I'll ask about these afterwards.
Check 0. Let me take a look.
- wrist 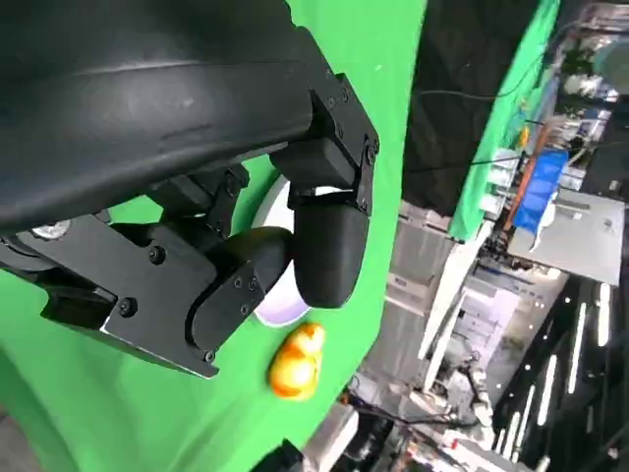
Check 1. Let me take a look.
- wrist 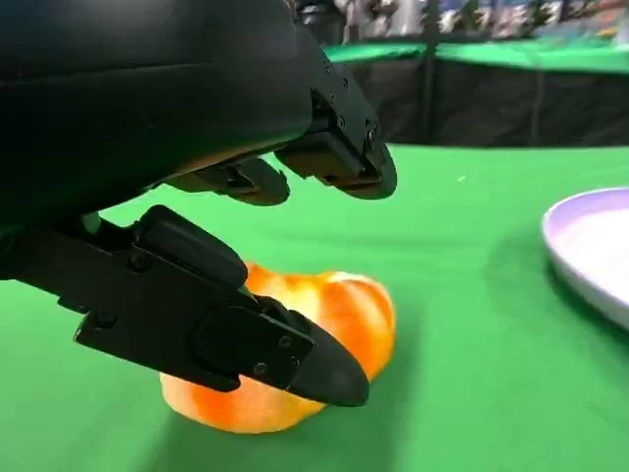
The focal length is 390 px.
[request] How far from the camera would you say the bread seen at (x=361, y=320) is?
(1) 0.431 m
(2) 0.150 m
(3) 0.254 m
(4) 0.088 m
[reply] 2
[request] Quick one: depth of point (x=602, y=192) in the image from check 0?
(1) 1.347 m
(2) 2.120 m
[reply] 2
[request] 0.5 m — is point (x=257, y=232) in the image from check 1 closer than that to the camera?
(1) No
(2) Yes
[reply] 2
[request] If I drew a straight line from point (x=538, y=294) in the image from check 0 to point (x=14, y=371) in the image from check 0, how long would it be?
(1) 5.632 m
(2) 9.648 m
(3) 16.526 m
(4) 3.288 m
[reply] 1
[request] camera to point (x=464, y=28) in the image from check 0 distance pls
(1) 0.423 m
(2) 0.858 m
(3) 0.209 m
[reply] 2
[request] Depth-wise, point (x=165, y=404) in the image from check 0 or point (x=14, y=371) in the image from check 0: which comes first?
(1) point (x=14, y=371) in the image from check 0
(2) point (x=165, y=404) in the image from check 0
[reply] 1
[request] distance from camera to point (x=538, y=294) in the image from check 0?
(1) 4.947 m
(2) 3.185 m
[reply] 1
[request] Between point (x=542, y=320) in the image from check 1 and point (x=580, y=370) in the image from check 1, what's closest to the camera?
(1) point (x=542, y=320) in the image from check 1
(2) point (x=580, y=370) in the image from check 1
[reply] 2
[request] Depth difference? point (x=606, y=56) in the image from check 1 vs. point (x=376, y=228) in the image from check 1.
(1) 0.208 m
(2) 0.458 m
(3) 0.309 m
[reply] 2
